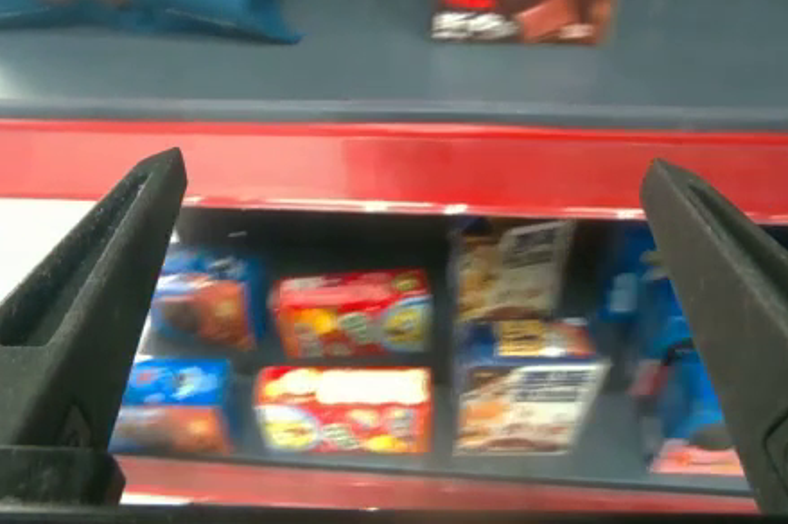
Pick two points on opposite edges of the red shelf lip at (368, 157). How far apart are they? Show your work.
Actual size ≈ 4.2 cm
Endpoints: (367, 210), (370, 123)
Size in the image = √((370 − 367)² + (210 − 123)²) = 87 px
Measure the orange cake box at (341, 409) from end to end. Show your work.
Actual size ≈ 15.9 cm
Endpoints: (255, 408), (431, 411)
Size in the image = √((431 − 255)² + (411 − 408)²) = 176 px
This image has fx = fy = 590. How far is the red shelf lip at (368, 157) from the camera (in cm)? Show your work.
Distance from the camera = focal length × actual size ÷ size in the image = 590 × 4.2 ÷ 87 = 28.5 cm
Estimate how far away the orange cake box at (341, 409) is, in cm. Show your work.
Distance from the camera = focal length × actual size ÷ size in the image = 590 × 15.9 ÷ 176 = 53.3 cm
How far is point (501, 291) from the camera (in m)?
0.641
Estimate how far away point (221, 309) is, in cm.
64.2
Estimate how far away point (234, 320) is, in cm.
64.9
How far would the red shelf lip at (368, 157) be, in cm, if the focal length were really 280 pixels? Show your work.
Distance from the camera = focal length × actual size ÷ size in the image = 280 × 4.2 ÷ 87 = 13.5 cm
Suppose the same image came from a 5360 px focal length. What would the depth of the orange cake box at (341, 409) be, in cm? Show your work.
Distance from the camera = focal length × actual size ÷ size in the image = 5360 × 15.9 ÷ 176 = 484.2 cm
